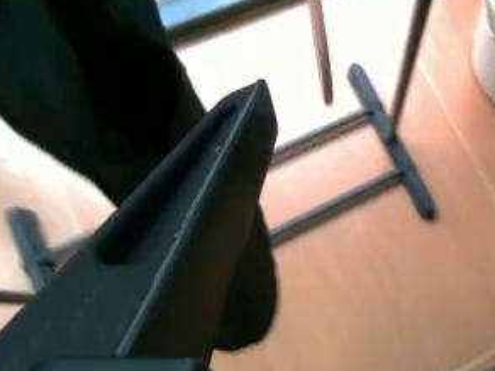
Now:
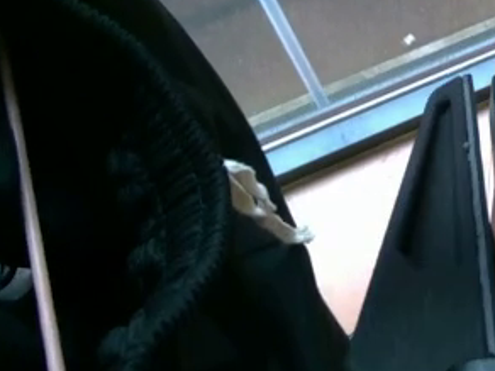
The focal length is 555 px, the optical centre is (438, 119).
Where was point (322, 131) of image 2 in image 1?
[169, 4]
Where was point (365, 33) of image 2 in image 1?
out of view
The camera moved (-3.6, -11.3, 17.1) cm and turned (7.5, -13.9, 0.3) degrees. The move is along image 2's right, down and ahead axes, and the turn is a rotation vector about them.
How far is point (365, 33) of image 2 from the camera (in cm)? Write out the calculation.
In image 1: out of view, so can't triangulate
Depth ≈ 107.5 cm
